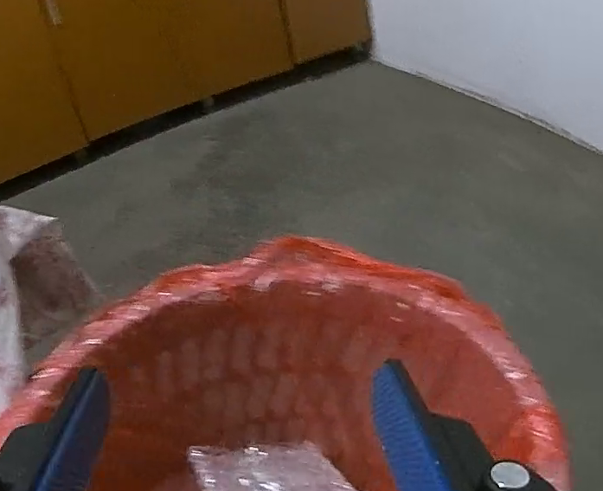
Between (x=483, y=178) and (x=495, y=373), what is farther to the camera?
(x=483, y=178)

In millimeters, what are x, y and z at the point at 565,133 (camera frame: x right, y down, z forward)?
(782, -320, 1411)

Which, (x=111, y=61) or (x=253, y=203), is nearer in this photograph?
(x=253, y=203)

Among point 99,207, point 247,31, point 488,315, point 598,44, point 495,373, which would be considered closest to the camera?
point 495,373

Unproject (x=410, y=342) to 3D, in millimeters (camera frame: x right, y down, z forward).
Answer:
(65, 57, 311)

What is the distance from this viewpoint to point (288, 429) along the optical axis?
1.295ft

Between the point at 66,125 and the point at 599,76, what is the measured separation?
1.63 metres

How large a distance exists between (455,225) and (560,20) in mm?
671

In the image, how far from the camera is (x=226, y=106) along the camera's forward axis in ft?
6.37

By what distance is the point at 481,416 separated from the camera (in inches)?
10.44

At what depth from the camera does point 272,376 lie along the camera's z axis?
37.1 centimetres

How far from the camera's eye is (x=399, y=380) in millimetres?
110

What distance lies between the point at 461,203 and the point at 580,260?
32.9cm

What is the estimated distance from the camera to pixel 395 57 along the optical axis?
196.6cm

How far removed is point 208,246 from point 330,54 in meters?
1.20

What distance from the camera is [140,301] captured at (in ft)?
1.07

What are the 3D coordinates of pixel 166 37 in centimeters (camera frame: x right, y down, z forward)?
(-43.9, -69.5, 164.8)

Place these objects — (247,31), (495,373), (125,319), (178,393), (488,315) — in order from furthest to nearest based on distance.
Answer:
1. (247,31)
2. (178,393)
3. (125,319)
4. (488,315)
5. (495,373)

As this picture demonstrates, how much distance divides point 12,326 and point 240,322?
19.5 centimetres

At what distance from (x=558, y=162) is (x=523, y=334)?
63.6cm

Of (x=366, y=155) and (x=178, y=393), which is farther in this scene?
(x=366, y=155)

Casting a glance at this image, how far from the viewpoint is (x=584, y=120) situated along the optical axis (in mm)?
1328

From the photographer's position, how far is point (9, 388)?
1.028ft
